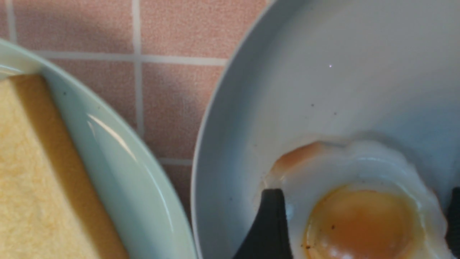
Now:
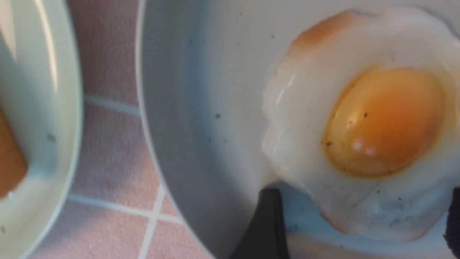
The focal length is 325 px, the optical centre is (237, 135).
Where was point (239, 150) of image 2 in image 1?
out of view
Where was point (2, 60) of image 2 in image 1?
[126, 240]
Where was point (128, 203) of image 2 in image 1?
out of view
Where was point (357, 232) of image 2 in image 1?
out of view
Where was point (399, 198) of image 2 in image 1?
out of view
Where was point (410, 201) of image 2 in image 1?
out of view
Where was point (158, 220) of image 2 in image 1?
out of view
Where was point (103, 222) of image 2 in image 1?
out of view
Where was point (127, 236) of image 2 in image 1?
out of view
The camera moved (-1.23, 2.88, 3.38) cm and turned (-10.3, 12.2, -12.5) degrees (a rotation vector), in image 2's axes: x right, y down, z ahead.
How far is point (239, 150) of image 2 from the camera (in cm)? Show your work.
Same point in image 1: out of view, so can't triangulate
Depth ≈ 11.6 cm
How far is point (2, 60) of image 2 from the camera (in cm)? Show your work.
Same point in image 1: (126, 240)
Lens distortion: small
Without the rotation = (126, 240) rotated by (10.3, -12.2, 12.5) degrees = (31, 151)
Disparity in y = 151 − 60 = 91 px
Pixels from centre = 151 − 135 = 16 px
Depth = (focal length × move down − pixels from centre × move ahead) / disparity = (325 × 2.88 − 16 × 3.38) / 91 = (936 − 54.08) / 91 = 881.92 / 91 = 9.7 cm
